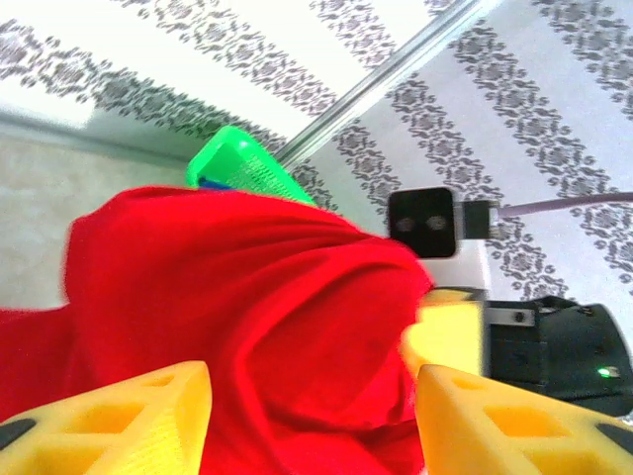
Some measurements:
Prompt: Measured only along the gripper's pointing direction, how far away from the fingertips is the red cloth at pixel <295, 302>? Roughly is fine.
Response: 47 millimeters

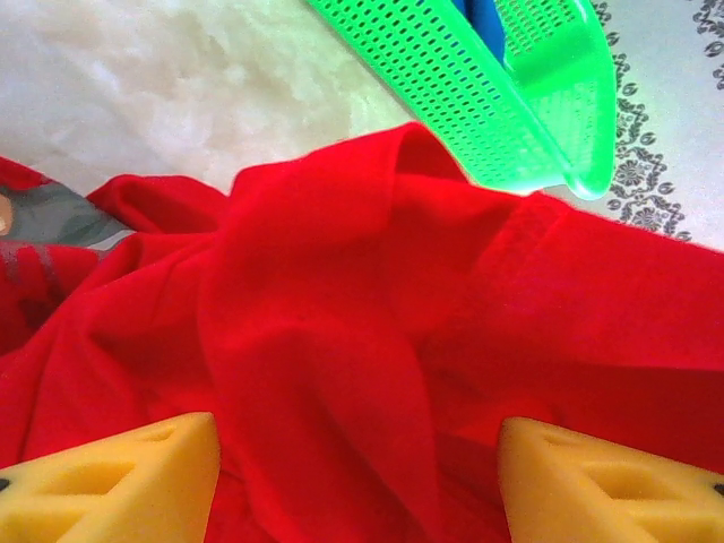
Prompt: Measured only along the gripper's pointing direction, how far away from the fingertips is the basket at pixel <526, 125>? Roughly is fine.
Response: 270 millimeters

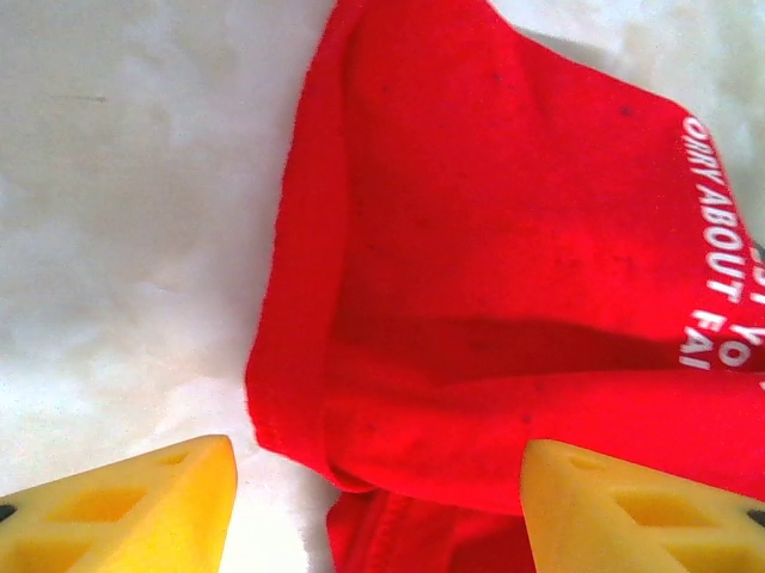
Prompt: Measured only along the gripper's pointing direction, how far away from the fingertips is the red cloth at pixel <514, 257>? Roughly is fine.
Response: 52 millimeters

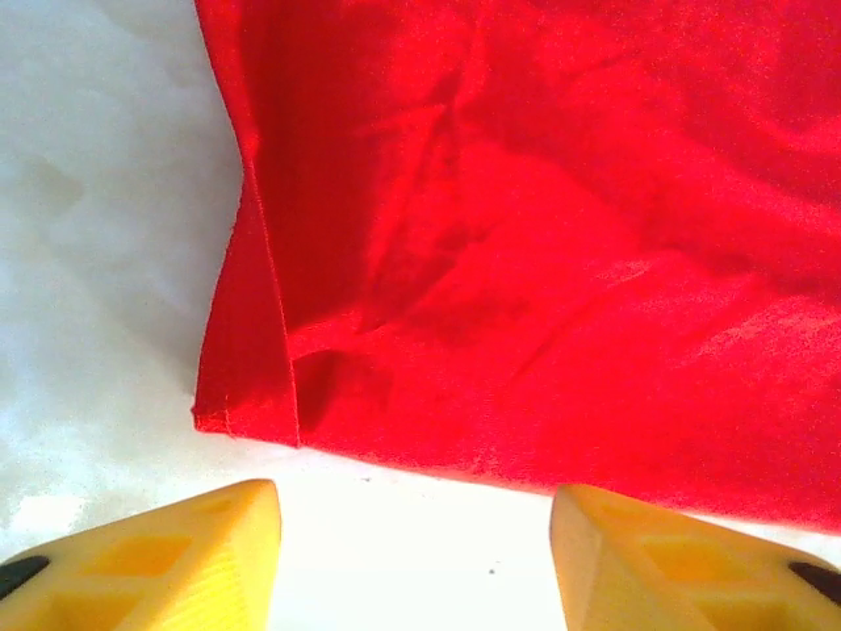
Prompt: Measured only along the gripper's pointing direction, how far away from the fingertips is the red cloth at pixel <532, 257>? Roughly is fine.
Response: 68 millimeters

